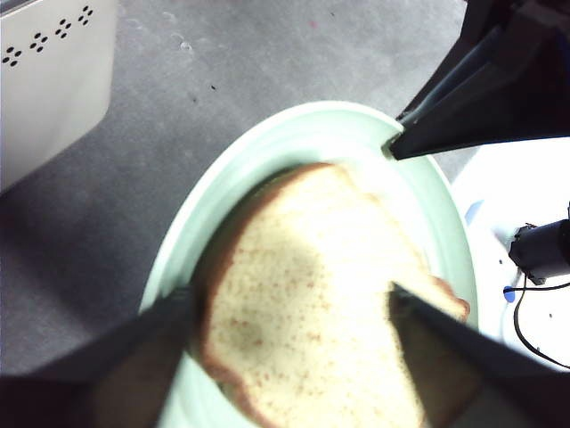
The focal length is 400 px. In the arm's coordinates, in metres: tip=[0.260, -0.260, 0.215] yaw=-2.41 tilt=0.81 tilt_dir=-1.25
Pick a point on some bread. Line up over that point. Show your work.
Bread: pixel (313, 294)
Where the gripper would land: (286, 298)
Gap right in the picture ≈ 0.010 m
Gap up in the picture ≈ 0.002 m
Picture right, in the arm's axes = (cos(yaw), sin(yaw)) = (cos(-2.41), sin(-2.41)) = (-0.744, -0.668)
Picture up, in the arm's axes = (-sin(yaw), cos(yaw)) = (0.668, -0.744)
Move = gap right × picture right + gap up × picture up = 0.010 × (-0.744, -0.668) + 0.002 × (0.668, -0.744) = (-0.006, -0.008) m
Target = tip + move = (0.260, -0.260) + (-0.006, -0.008) = (0.254, -0.268) m
Length of the move = √((-0.006)² + (-0.008)²) = 0.010 m
Lined up already (within 0.02 m)? 0.010 < 0.02, so yes
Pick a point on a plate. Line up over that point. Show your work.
Plate: pixel (268, 142)
Where the gripper would land: (286, 298)
Gap right in the picture ≈ -0.011 m
Gap up in the picture ≈ 0.052 m
Picture right, in the arm's axes = (cos(yaw), sin(yaw)) = (cos(-2.41), sin(-2.41)) = (-0.744, -0.668)
Picture up, in the arm's axes = (-sin(yaw), cos(yaw)) = (0.668, -0.744)
Move = gap right × picture right + gap up × picture up = -0.011 × (-0.744, -0.668) + 0.052 × (0.668, -0.744) = (0.043, -0.031) m
Target = tip + move = (0.260, -0.260) + (0.043, -0.031) = (0.303, -0.291) m
Length of the move = √(0.043² + (-0.031)²) = 0.053 m
Lined up already (within 0.02 m)? 0.053 ≥ 0.02, so no
